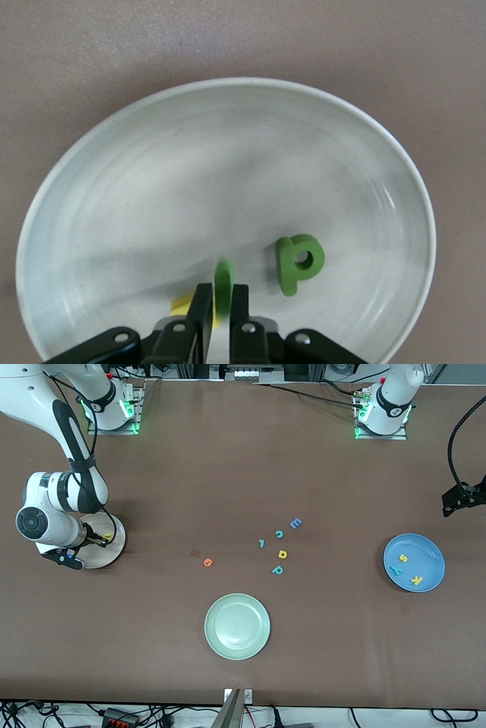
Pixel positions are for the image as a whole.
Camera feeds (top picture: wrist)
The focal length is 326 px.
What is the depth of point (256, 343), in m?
0.109
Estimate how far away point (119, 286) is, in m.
0.169
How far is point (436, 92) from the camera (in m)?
0.161
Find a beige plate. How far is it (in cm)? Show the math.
Pixel: (228, 152)
Endpoints: (27, 215), (435, 226)
Span in the image = √((435 − 27)² + (226 − 215)²) = 408 px
Real span ≈ 18.1 cm
Distance = focal length × real span ÷ span in the image = 326 × 18.1 ÷ 408 = 14.5 cm
